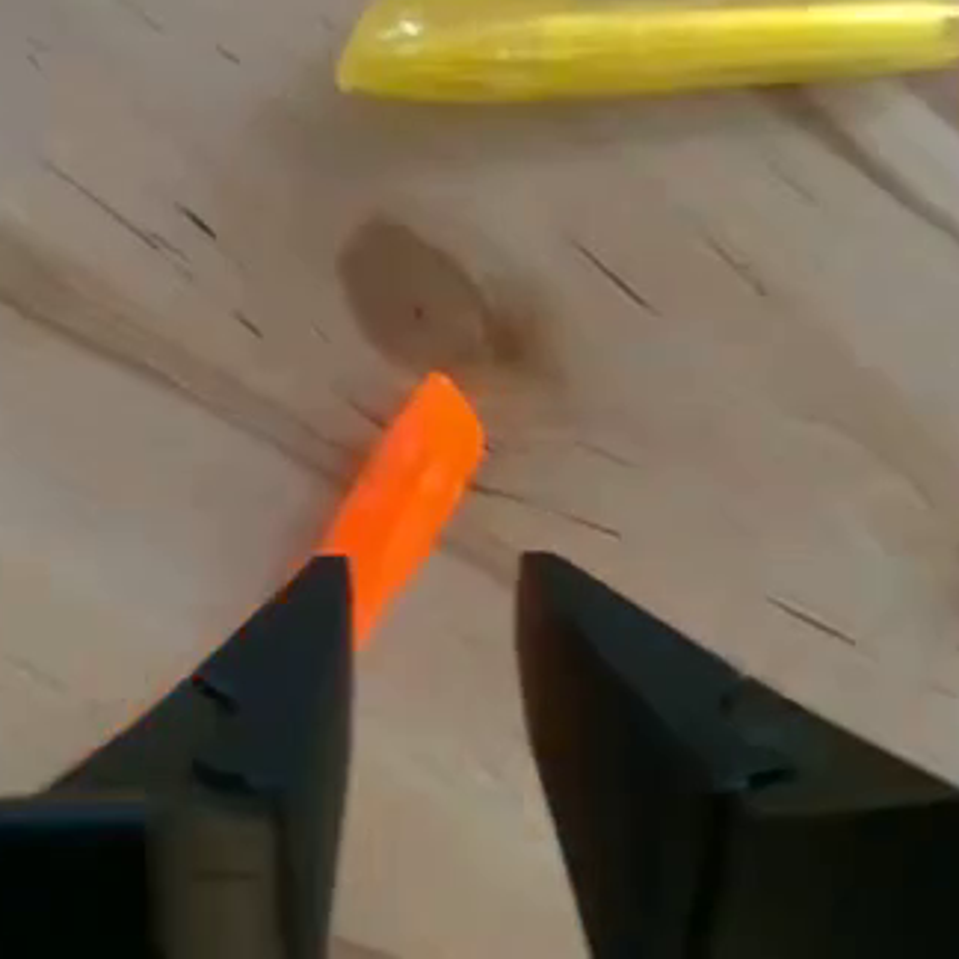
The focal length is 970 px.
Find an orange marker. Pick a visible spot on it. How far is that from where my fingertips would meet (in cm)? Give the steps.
Where the fingertips would meet: pixel (444, 592), depth ≈ 10.9 cm
Orange marker: pixel (404, 486), depth ≈ 13.7 cm
Forward = object depth − fingertip depth = 13.7 − 10.9 = 2.8 cm
Right of the fingertips ≈ -0.3 cm
Down from the fingertips ≈ -1.0 cm
Distance = √(forward² + right² + down²) = √(2.8² + (-0.3)² + (-1.0)²) = 3.0 cm
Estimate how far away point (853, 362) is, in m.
0.15
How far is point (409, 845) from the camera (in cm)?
16.1
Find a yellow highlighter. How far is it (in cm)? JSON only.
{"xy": [661, 36], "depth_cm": 12.6}
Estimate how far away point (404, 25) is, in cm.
12.6
